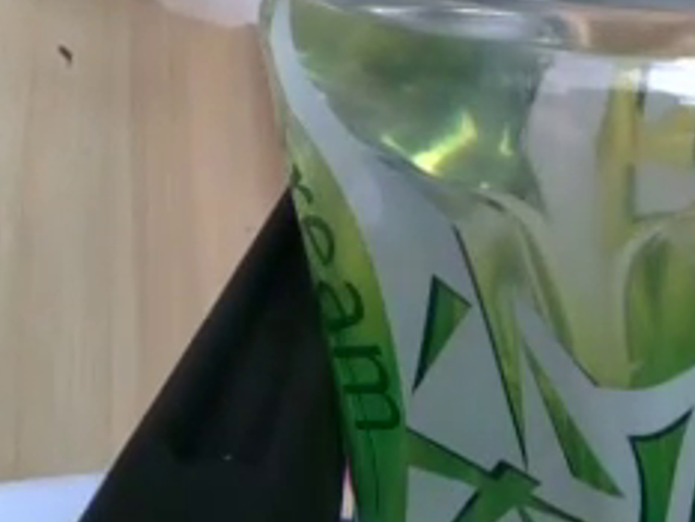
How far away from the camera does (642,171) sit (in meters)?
0.071

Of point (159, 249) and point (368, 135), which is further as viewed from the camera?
point (159, 249)

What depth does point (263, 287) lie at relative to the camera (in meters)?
0.103

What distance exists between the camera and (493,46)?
2.87 inches

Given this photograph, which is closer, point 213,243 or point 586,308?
point 586,308

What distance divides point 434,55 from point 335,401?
37mm

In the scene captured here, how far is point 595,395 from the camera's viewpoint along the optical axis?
0.263 ft

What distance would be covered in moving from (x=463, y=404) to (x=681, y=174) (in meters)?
0.028

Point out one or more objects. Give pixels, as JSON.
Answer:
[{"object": "water bottle", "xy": [615, 213]}]

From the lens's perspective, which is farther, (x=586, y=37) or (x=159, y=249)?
(x=159, y=249)

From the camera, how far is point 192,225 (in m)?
0.357

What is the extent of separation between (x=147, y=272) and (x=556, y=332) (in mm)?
250

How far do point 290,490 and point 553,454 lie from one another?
0.022m

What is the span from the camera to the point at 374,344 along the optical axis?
0.087m

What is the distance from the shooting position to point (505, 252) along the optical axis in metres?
0.076

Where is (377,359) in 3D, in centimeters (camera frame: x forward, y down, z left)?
(8.7, 0.9, -0.3)

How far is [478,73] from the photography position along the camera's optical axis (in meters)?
0.073

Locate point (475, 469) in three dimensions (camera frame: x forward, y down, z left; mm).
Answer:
(88, 19, -12)
